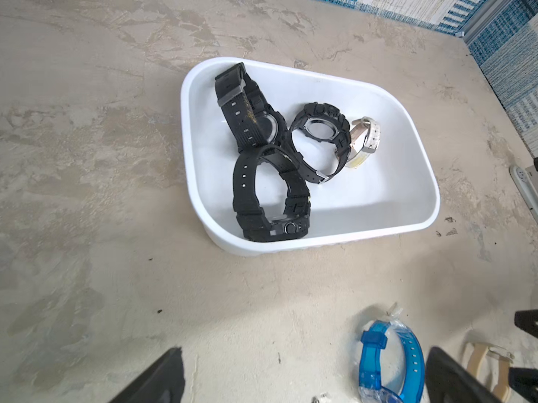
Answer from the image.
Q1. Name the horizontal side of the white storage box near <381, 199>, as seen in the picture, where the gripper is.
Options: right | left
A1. left

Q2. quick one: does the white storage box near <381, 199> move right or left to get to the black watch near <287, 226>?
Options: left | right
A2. left

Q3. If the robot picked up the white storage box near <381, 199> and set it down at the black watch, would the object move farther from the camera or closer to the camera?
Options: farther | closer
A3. closer

